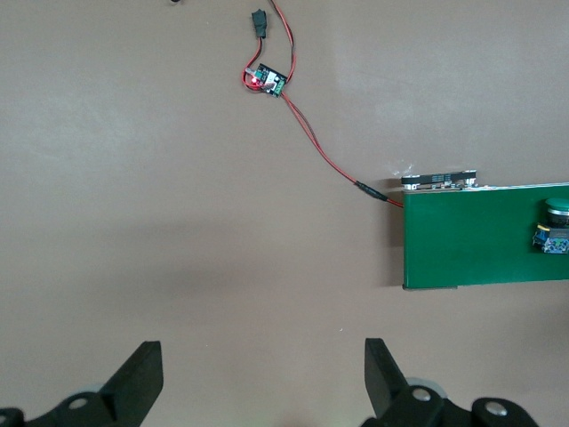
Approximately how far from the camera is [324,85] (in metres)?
0.551

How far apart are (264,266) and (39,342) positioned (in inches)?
18.05

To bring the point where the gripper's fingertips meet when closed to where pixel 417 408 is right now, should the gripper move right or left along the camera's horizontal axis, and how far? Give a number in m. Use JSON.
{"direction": "right", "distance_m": 0.048}

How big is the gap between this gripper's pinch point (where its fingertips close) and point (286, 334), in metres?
0.492

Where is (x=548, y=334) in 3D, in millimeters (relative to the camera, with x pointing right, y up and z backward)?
(471, -212, -617)

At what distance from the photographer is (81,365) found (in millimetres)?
656

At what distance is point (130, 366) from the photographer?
0.126 m

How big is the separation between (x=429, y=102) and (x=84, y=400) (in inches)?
23.04

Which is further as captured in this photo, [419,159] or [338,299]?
[338,299]

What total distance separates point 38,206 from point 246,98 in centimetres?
41.2

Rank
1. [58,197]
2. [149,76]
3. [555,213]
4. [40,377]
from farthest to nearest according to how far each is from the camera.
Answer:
[40,377] → [58,197] → [149,76] → [555,213]

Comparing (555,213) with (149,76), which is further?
(149,76)

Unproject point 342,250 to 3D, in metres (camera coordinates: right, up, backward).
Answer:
(0.096, -0.057, -0.600)

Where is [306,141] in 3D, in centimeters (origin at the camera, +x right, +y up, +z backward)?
(3.1, 12.4, -56.8)

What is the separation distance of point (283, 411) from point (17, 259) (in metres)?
0.568

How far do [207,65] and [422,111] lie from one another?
35.4 centimetres

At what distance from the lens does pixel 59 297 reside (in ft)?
2.070

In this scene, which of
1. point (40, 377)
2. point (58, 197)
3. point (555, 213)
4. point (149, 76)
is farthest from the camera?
point (40, 377)

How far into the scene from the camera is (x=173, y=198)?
59.2 cm

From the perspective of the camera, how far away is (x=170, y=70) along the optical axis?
55.3 cm

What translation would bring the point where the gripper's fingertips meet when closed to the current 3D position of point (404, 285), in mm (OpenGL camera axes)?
(196, -44, -377)

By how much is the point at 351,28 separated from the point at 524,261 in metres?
0.445

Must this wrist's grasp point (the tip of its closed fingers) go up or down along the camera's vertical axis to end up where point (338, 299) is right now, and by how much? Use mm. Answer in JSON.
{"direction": "down", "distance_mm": 84}

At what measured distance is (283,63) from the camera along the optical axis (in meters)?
0.546

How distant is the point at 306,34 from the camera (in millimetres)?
537

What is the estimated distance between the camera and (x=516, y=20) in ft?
1.723
